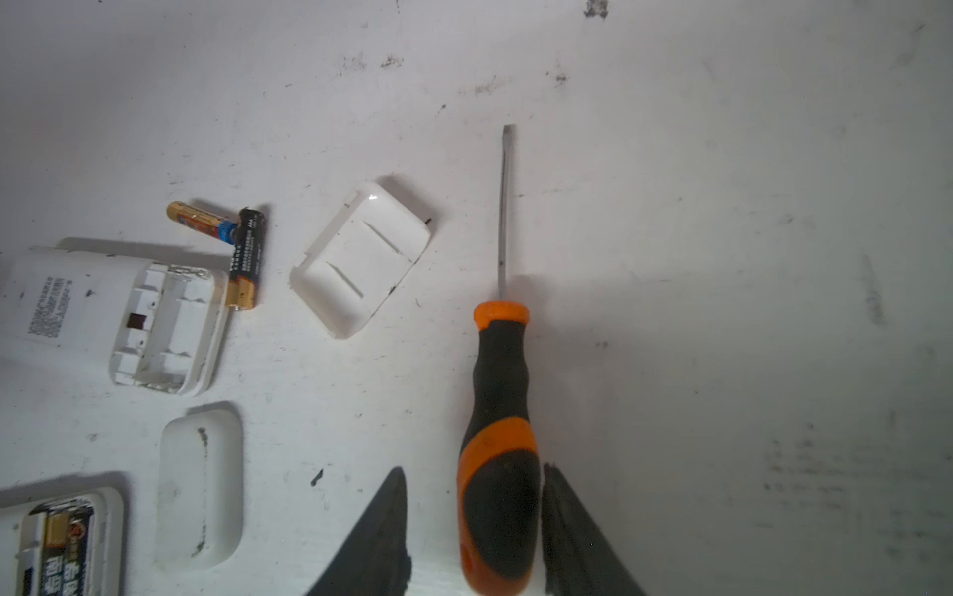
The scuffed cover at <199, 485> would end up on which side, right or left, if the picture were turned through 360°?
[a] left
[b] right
a
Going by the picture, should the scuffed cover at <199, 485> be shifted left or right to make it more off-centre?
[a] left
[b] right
a
